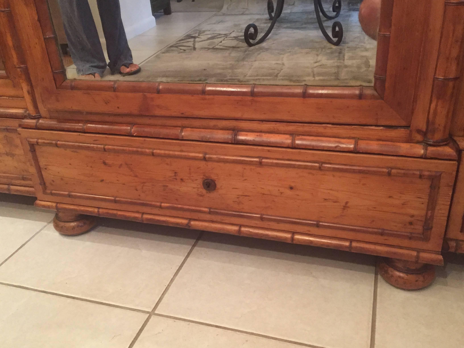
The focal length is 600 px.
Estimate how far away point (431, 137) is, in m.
1.09
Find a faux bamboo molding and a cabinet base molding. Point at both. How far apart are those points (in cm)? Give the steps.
Faux bamboo molding: pixel (251, 138), depth ≈ 118.1 cm
Cabinet base molding: pixel (226, 228), depth ≈ 127.9 cm
Difference in the image plane ≈ 19.2 cm
Depth difference = 127.9 − 118.1 = 9.8 cm
Total distance = √(difference in the image plane² + depth difference²) = √(19.2² + 9.8²) = 21.6 cm
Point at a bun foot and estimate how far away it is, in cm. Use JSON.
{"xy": [406, 274], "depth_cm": 120.8}
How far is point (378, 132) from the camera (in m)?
1.12
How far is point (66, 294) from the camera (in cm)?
126.4
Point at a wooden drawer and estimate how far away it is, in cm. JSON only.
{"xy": [250, 184], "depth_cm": 122.6}
